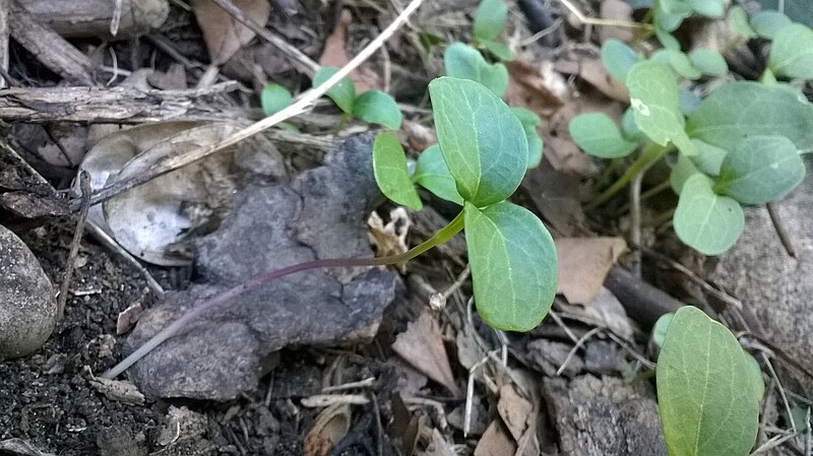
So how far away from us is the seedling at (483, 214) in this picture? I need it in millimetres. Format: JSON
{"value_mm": 173}
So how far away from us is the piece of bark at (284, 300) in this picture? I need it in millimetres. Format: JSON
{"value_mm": 197}
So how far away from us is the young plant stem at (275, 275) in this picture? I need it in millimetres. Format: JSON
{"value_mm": 195}
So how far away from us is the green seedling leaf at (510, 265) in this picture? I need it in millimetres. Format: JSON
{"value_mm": 169}
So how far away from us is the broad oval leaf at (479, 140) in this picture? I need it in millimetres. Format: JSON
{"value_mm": 172}
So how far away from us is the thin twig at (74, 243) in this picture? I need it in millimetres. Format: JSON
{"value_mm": 187}
